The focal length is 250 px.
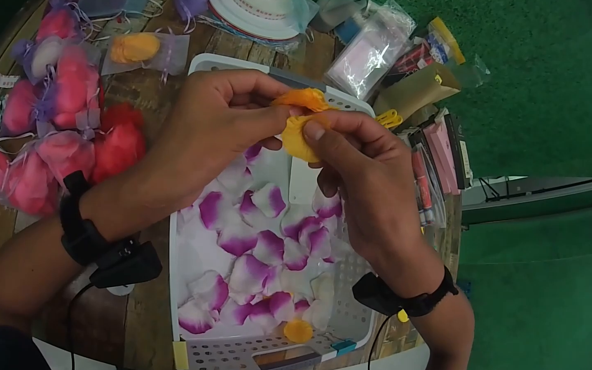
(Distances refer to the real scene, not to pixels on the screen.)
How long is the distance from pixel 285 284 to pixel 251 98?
233 millimetres

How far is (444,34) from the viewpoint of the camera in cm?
41.9

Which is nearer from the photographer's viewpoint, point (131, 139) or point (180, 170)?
point (180, 170)

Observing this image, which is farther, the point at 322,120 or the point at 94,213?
the point at 322,120

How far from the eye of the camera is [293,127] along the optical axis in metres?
0.189

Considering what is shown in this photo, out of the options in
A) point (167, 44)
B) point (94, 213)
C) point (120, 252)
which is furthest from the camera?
point (167, 44)

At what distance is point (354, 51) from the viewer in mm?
422

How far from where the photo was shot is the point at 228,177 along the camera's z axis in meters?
0.299

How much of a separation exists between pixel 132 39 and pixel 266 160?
9.81 inches

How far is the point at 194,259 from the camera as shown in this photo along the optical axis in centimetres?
26.4

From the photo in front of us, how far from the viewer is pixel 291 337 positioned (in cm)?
28.4

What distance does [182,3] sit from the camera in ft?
0.917

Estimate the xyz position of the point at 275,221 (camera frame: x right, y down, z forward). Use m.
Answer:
(-0.026, 0.048, 0.328)

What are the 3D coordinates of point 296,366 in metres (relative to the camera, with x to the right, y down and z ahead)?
(0.005, 0.203, 0.231)

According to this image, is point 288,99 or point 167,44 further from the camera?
point 167,44

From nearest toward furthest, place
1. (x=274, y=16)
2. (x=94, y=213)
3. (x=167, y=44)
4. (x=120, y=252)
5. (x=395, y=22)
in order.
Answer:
(x=94, y=213) < (x=120, y=252) < (x=167, y=44) < (x=274, y=16) < (x=395, y=22)

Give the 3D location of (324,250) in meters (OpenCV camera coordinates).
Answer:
(0.041, 0.094, 0.355)

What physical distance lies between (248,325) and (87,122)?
1.006 ft

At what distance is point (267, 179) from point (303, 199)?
6.2 centimetres

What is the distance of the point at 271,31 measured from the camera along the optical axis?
0.374 meters

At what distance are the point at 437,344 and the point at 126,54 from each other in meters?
0.536

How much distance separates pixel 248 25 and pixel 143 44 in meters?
0.179

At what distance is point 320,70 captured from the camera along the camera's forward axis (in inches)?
17.01
